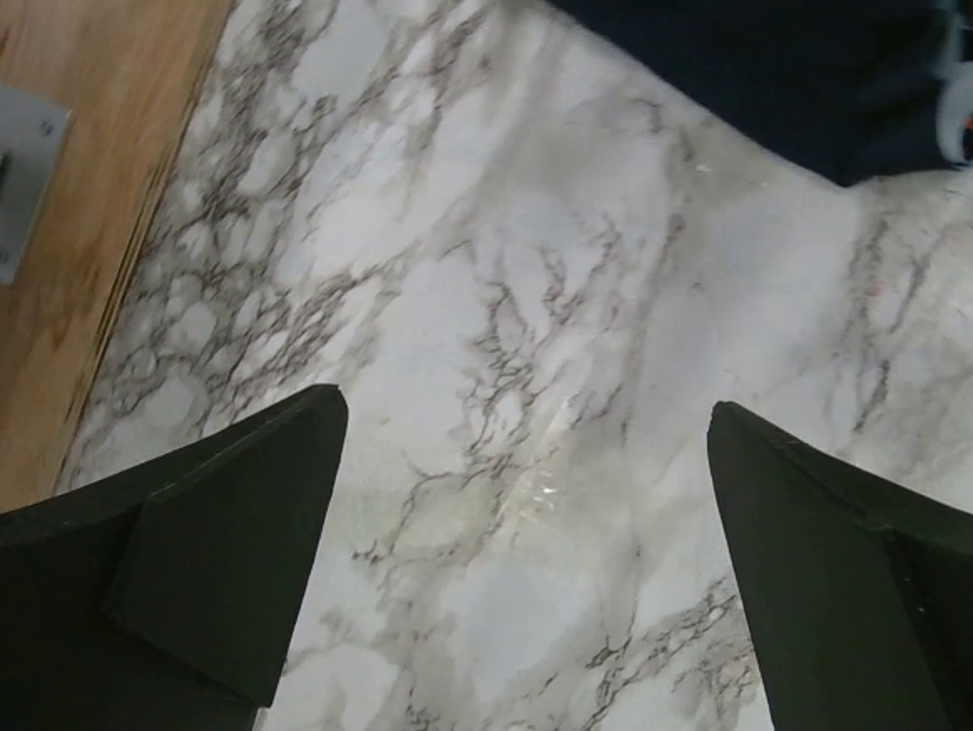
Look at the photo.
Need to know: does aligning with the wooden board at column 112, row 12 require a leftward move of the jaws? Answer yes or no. Yes.
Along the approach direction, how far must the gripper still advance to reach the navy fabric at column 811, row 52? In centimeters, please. About 16.7 centimeters.
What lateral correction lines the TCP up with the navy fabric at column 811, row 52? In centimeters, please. Right 11.3 centimeters.
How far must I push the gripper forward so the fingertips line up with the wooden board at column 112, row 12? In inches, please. About 10.8 inches.
